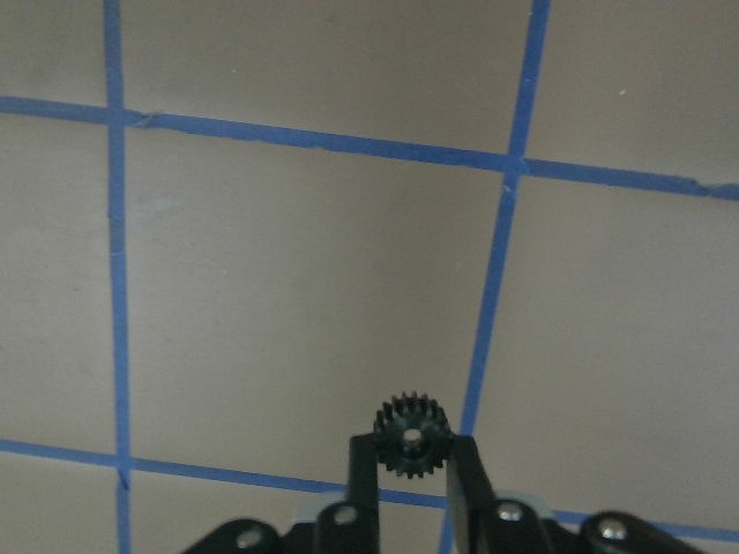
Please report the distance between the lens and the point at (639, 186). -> roughly 31.6 cm
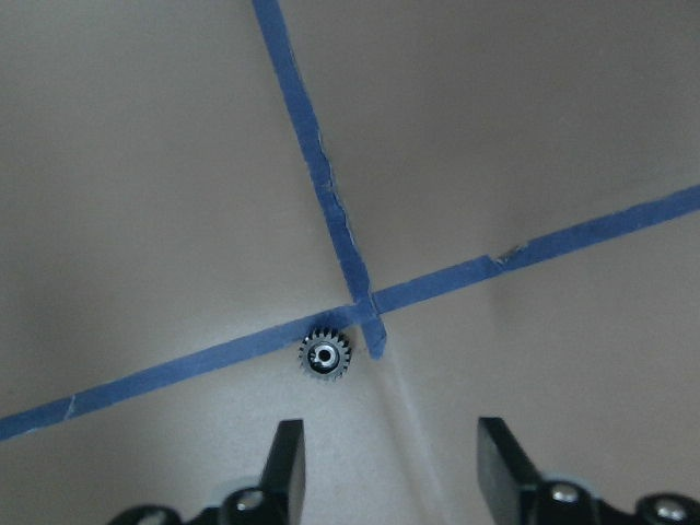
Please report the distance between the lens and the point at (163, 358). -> roughly 22.3 cm
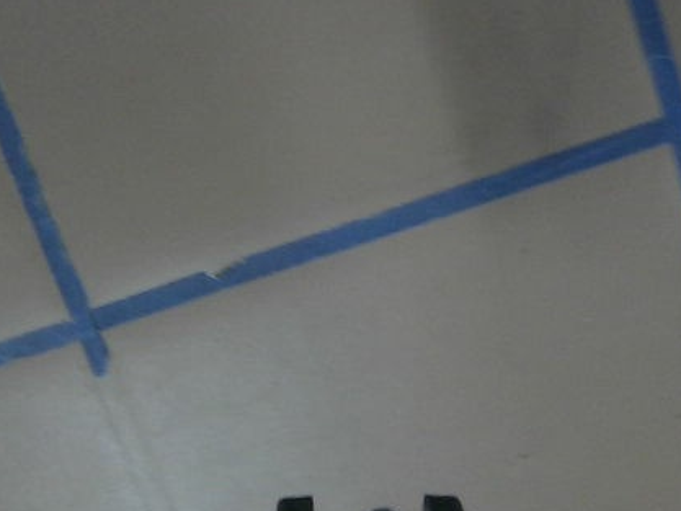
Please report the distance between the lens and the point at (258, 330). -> roughly 30.7 cm
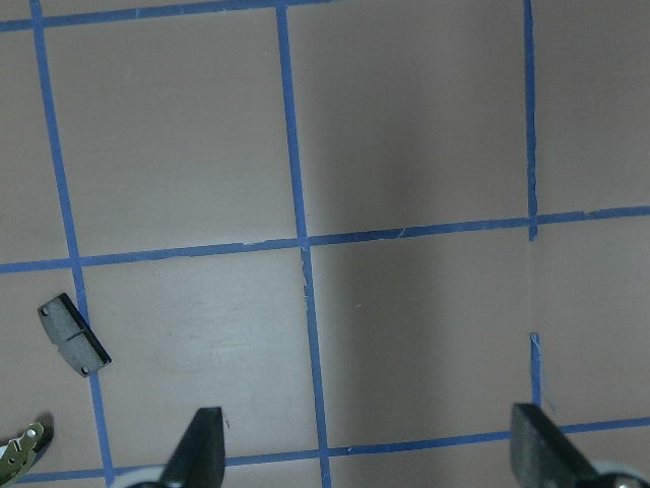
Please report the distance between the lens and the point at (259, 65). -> roughly 47.1 cm
